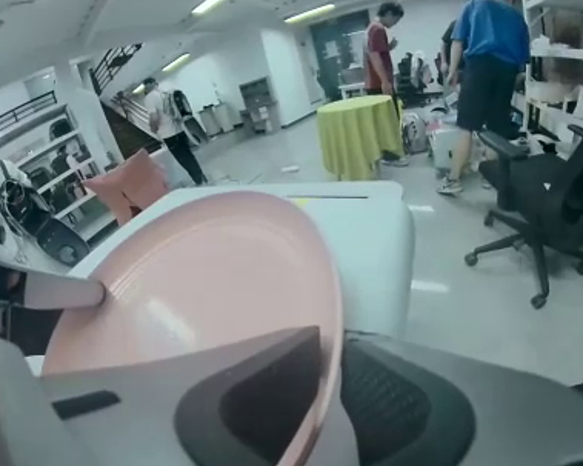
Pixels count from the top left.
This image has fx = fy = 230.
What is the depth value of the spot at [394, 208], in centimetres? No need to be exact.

It's 27 cm away.

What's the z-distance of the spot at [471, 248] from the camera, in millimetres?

Close to 1087 mm.

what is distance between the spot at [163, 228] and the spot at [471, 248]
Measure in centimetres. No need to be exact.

Just about 144 cm.

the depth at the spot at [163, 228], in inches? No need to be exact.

That's 8 in.

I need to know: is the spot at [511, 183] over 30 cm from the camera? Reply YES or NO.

YES

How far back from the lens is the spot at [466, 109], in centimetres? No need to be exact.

115 cm from the camera.

